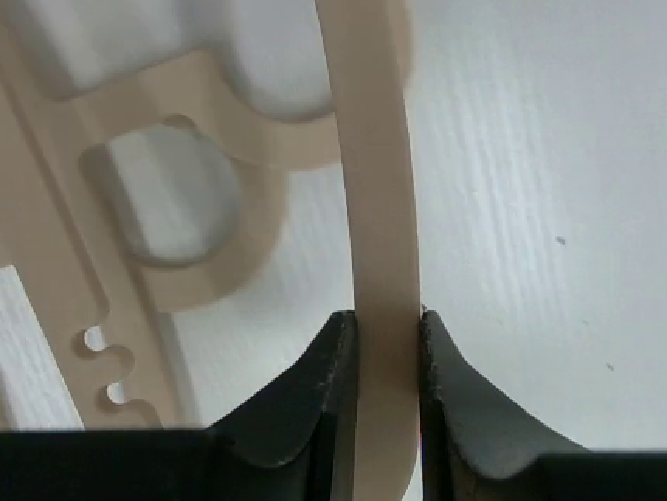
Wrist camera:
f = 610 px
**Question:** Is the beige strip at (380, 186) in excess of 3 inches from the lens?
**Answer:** Yes

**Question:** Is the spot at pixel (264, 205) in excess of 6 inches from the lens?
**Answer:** Yes

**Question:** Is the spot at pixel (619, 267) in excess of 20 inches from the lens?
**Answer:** No

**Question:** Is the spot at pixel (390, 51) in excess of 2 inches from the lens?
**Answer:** Yes

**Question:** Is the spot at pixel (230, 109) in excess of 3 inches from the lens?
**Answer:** Yes

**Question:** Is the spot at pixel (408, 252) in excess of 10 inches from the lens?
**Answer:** No

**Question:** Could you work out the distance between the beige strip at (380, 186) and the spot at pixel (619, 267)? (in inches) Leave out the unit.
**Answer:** 5.9

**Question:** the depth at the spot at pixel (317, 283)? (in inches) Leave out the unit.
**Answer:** 8.8

